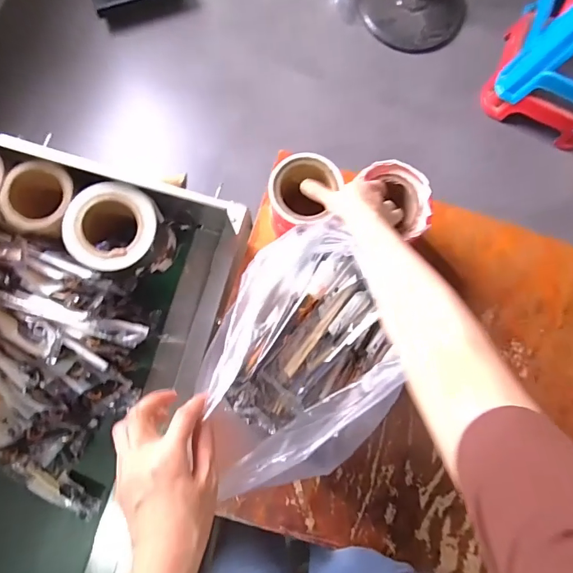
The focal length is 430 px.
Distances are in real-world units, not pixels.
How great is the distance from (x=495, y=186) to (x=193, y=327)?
150.3 cm

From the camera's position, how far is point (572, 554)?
0.663 feet

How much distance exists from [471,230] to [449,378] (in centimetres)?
48.7

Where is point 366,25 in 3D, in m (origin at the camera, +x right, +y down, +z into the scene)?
(0.287, -0.925, 1.471)

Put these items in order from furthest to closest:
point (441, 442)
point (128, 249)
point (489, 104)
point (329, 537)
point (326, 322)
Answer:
point (489, 104) > point (329, 537) > point (128, 249) > point (326, 322) > point (441, 442)

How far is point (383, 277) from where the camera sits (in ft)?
1.409

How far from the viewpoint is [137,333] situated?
63.8cm

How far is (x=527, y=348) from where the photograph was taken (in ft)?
2.392

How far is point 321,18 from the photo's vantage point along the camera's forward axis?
4.732 ft

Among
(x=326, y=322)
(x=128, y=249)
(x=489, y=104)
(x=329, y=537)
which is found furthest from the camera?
(x=489, y=104)

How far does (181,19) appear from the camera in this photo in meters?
1.494

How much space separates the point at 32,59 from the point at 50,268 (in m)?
1.261

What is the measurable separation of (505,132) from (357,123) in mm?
584

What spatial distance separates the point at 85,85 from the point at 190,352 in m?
1.246

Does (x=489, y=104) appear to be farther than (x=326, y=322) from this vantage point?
Yes

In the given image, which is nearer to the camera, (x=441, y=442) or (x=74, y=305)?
(x=441, y=442)

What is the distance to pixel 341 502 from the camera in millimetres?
685

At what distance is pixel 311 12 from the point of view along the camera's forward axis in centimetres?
145.0

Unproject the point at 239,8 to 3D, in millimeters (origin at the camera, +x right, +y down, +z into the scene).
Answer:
(-164, -986, 1494)

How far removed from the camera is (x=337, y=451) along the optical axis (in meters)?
0.499

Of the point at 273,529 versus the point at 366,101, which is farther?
the point at 366,101

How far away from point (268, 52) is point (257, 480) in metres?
1.476

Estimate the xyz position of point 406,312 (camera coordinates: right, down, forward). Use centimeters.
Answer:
(11.1, 2.3, 38.8)
